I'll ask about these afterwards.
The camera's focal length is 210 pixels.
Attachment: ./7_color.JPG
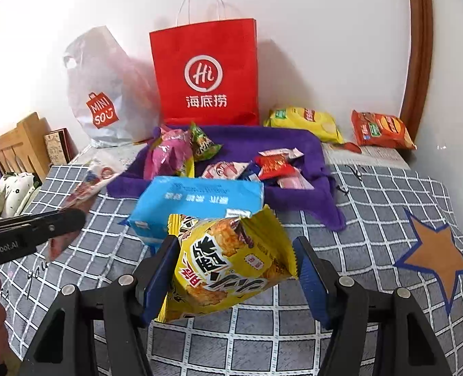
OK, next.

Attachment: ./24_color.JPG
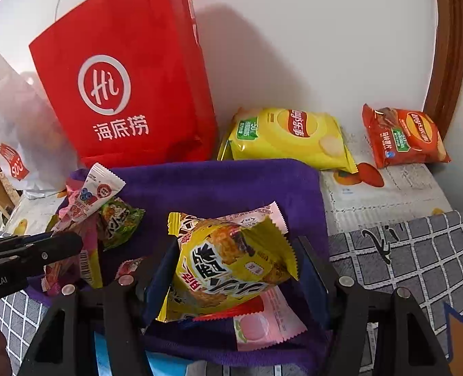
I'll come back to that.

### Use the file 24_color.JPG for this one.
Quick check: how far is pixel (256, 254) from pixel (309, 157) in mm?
about 199mm

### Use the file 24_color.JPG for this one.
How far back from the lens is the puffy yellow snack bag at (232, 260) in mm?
about 89mm

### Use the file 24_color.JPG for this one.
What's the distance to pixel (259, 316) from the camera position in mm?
about 137mm

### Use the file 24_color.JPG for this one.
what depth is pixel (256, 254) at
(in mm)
about 92mm

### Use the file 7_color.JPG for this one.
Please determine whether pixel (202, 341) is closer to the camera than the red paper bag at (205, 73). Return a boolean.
true

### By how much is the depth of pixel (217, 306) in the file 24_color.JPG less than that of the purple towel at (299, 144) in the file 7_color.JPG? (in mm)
307mm

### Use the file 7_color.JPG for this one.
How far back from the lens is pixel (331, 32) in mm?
about 382mm

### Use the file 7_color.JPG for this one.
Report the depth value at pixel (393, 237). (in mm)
about 233mm

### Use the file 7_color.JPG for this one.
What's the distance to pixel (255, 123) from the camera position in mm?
about 460mm

